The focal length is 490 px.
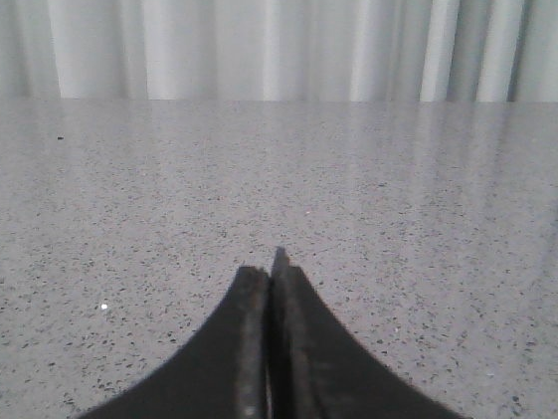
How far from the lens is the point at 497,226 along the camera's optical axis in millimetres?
350

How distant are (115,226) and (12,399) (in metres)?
0.16

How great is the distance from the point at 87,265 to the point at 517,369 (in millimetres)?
239

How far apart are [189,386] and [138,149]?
472 millimetres

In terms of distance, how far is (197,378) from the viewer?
7.0cm

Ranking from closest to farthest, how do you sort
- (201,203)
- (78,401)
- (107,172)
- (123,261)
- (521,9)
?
1. (78,401)
2. (123,261)
3. (201,203)
4. (107,172)
5. (521,9)

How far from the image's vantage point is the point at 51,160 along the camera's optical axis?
0.48m

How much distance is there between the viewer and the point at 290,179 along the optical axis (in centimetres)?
43.5

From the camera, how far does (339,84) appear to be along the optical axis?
74.5 centimetres

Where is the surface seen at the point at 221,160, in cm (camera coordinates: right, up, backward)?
(-5.7, 4.8, -47.9)

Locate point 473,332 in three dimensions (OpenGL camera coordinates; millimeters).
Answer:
(96, -60, -245)

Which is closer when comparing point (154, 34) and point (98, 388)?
point (98, 388)

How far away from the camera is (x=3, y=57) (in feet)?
2.34

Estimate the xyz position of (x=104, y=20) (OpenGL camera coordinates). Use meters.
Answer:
(-0.250, 0.272, -0.693)

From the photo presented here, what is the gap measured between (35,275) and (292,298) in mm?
241

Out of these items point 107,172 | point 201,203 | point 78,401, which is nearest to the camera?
point 78,401

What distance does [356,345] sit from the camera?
8.4 cm

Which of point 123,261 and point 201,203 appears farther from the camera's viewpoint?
point 201,203

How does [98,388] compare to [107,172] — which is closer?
[98,388]

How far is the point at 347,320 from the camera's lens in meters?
0.25

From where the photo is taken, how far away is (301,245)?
0.32m

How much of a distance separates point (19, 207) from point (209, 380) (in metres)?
0.36

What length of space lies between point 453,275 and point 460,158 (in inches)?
9.02
